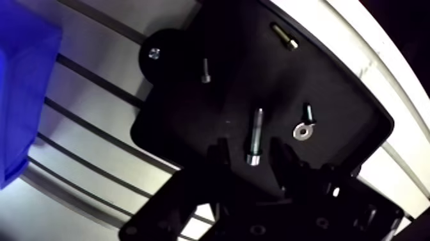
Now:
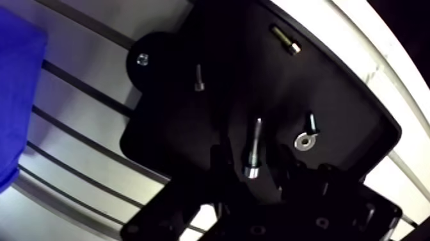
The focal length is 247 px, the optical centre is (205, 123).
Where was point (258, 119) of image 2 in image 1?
[260, 109]
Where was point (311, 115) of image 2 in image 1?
[309, 107]
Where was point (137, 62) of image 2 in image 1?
[149, 56]
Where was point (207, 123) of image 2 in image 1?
[212, 113]
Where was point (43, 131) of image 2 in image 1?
[54, 122]
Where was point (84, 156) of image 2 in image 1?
[93, 146]
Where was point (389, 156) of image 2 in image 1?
[382, 147]
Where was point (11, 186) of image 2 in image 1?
[19, 178]
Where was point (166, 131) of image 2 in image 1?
[174, 121]
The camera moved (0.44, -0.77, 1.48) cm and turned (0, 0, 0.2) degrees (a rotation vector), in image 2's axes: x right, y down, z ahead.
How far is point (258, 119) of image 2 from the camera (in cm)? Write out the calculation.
Same point in image 1: (260, 109)
Lens distortion: small
Without the rotation = (260, 109) rotated by (0, 0, -0.2) degrees = (260, 109)
Disparity in y = 109 − 119 = -10 px
Pixels from centre = 109 − 123 = -14 px
Depth = (focal length × move down − pixels from centre × move ahead) / disparity = (247 × (-0.77) − (-14) × 1.48) / (-10) = (-190.19 − (-20.72)) / (-10) = -169.47 / (-10) = 16.9 cm
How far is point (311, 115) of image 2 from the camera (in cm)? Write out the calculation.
Same point in image 1: (309, 107)
Lens distortion: too large to triangulate
Depth by eye ≈ 17.2 cm
